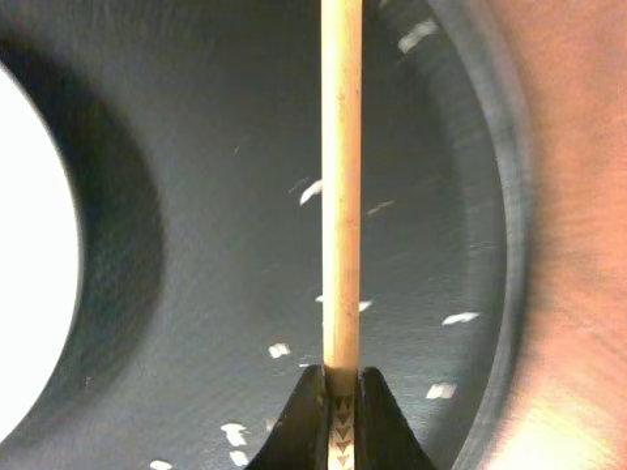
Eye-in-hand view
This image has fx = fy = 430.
distance camera to the spot at pixel (385, 302):
17 cm.
estimated depth of the spot at pixel (3, 26):
16 cm.
depth of the spot at pixel (116, 366):
17 cm.
